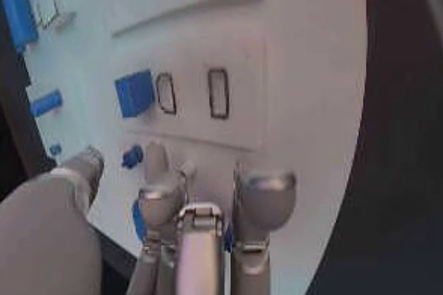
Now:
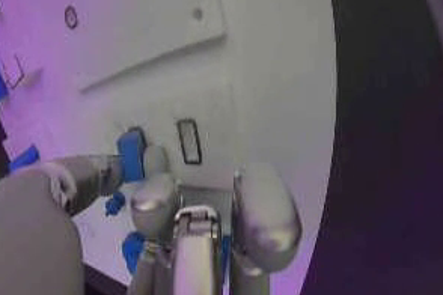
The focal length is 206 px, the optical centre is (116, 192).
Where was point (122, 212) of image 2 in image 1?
[138, 168]
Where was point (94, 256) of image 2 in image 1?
[103, 221]
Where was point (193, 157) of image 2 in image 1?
[220, 110]
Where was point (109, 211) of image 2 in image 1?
[125, 163]
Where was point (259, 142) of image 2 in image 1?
[288, 106]
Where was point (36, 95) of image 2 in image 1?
[67, 38]
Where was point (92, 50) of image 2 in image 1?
out of view
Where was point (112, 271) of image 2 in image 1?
[120, 237]
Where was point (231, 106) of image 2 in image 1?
[263, 61]
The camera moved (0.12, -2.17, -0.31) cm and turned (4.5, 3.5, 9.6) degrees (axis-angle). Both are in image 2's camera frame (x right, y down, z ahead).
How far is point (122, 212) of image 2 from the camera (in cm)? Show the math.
Same point in image 1: (138, 168)
Lens distortion: too large to triangulate
Depth ≈ 20.9 cm
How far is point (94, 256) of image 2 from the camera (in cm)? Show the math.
Same point in image 1: (103, 221)
Lens distortion: too large to triangulate
Depth ≈ 33.9 cm
